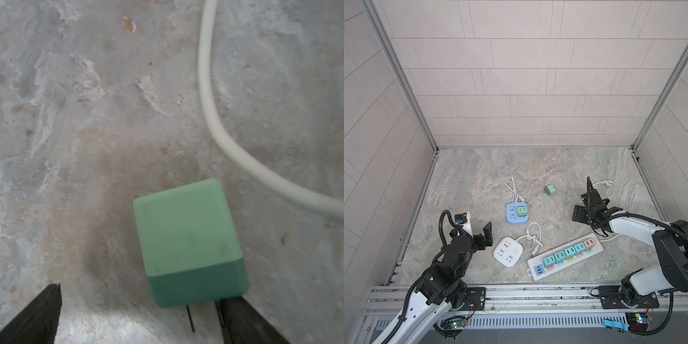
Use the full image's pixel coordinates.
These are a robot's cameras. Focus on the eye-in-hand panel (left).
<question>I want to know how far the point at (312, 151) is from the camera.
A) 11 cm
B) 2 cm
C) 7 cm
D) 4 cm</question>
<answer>A</answer>
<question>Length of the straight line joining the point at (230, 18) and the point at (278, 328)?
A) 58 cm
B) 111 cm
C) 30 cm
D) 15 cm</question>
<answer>D</answer>
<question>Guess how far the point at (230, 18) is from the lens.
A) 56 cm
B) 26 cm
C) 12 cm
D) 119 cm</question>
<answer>C</answer>
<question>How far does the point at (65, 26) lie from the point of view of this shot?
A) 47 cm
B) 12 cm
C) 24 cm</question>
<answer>B</answer>
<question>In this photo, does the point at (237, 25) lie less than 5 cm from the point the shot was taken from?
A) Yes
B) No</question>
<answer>B</answer>
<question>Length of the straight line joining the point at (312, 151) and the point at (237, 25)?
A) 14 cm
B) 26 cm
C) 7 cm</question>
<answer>C</answer>
